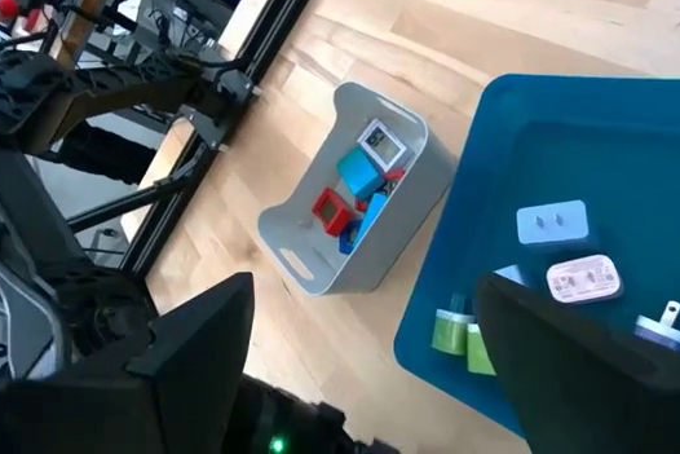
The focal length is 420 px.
Q1. Which way across the photo must the teal tray at x=626, y=144 be dragged so that it reaches the grey bin at x=294, y=228? Pick right or left.
[A] left
[B] right
A1. [A]

Q2. When the teal tray at x=626, y=144 is moved over to the grey bin at x=294, y=228, does it end up farther from the camera or closer to it?
[A] closer
[B] farther
A2. [B]

Q3. To reach the teal tray at x=626, y=144 in this image, which way should the grey bin at x=294, y=228 go vertically?
[A] up
[B] down
A3. [A]

